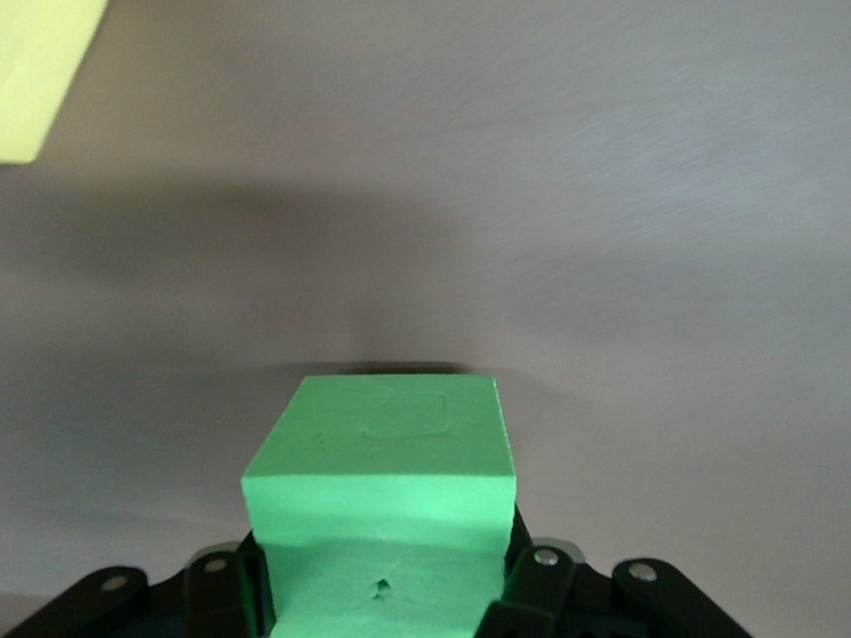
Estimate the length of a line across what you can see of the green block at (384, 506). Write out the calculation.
Physical size ≈ 5.9 cm
Edge pixels: (247, 506), (513, 506)
Size in the image = 513 - 247 = 266 px
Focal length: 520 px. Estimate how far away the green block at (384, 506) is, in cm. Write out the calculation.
Depth = focal length × physical size / size in the image = 520 × 5.9 / 266 = 11.5 cm
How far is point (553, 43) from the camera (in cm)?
15.9
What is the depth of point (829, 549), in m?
0.20
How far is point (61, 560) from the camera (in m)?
0.21
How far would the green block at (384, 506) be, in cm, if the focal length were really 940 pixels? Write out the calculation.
Depth = focal length × physical size / size in the image = 940 × 5.9 / 266 = 20.8 cm
